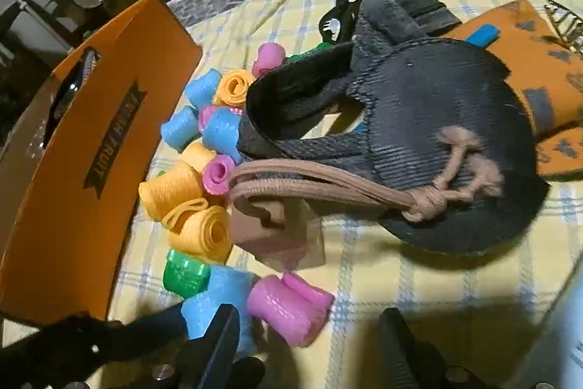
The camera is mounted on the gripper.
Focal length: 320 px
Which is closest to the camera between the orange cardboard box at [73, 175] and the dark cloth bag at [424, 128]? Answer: The dark cloth bag
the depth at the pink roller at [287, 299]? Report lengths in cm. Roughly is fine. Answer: 14cm
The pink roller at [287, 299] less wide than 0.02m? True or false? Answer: False
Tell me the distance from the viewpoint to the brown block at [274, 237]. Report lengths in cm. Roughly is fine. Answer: 12cm
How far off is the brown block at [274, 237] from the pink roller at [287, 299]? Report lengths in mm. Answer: 32mm
